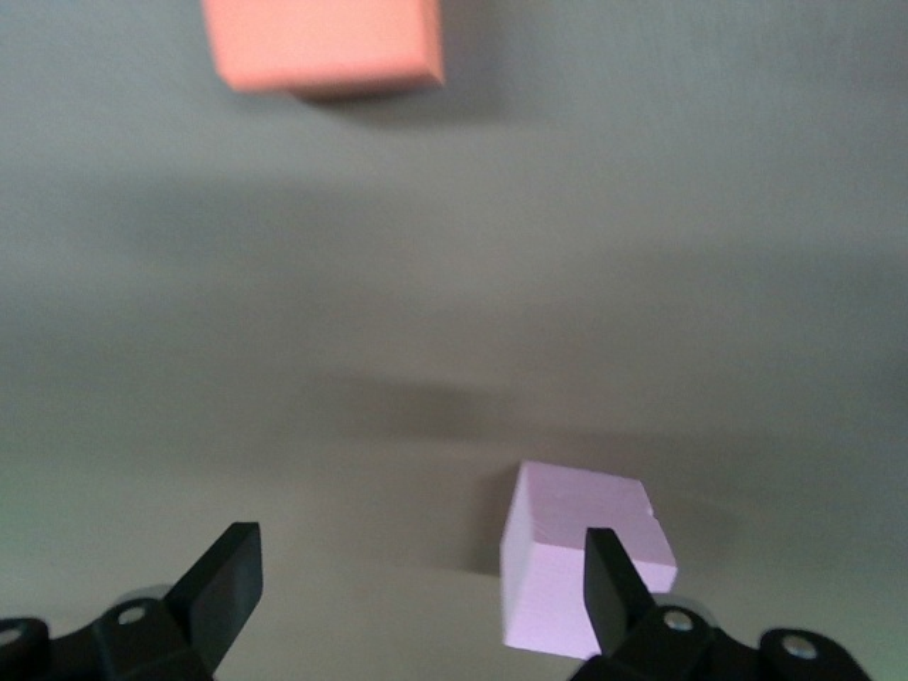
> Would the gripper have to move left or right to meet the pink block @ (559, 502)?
Right, judging by the image.
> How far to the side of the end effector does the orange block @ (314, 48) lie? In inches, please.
Best guess: 1.2 in left.
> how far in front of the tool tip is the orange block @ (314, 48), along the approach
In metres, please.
Roughly 0.007 m.
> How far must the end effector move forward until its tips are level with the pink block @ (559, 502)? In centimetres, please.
It's 7.8 cm.
